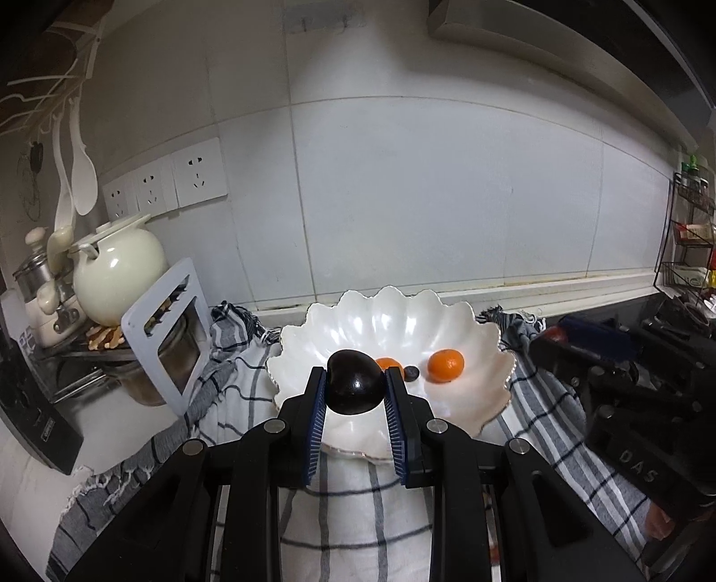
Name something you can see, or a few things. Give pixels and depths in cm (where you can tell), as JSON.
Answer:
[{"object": "cream teapot", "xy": [116, 272]}, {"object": "white scalloped bowl", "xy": [474, 331], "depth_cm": 35.2}, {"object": "small dark fruit", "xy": [410, 372], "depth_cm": 33.7}]

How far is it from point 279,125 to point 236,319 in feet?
0.971

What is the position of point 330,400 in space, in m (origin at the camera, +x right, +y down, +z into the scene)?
(-0.010, 0.041, 0.112)

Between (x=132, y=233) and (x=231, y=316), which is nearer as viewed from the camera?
(x=132, y=233)

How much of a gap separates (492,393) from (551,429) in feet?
0.308

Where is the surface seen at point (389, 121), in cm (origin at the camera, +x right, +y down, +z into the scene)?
(4.7, -25.0, 31.6)

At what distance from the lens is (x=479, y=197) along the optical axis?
0.377 metres

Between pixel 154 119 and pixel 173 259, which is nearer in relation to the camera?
pixel 154 119

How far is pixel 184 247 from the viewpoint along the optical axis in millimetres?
382

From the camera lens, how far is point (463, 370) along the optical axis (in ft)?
1.094

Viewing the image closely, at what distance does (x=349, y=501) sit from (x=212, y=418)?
0.661 ft

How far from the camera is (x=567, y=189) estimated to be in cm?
36.4

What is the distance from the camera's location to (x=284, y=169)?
0.342 meters

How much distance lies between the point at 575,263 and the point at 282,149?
599 millimetres

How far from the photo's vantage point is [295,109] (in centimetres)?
29.8

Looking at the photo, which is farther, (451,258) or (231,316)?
(451,258)

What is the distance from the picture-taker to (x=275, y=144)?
1.055 ft

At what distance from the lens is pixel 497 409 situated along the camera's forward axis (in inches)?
8.83
